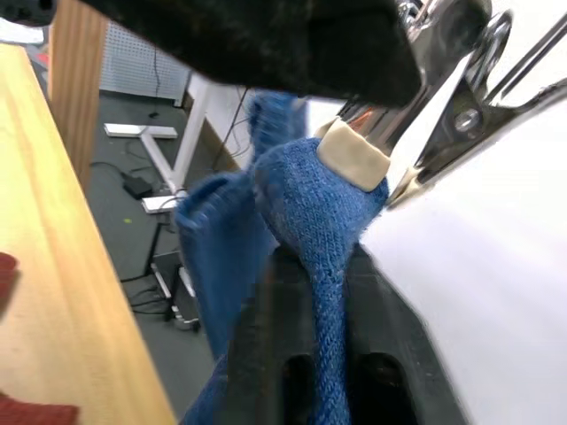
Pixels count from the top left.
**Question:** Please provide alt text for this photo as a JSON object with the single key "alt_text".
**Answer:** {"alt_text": "Close view of blue fabric hanging near metal clip-like parts, with a light wooden surface to the left and cables on a grey floor behind."}

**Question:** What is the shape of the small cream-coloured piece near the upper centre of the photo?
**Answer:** Roughly a rectangular block

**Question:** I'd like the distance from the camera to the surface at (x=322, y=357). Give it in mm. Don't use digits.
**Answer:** sixty-one millimetres

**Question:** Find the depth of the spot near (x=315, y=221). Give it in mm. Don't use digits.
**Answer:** seventy-six millimetres

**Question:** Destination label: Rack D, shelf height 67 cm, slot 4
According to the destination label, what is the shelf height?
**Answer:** 67 cm

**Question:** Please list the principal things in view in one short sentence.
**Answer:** The photo shows blue fabric, metal clip-like parts with cream tips, a light wooden surface, red material, a white metal stand and dark cables on a grey floor.

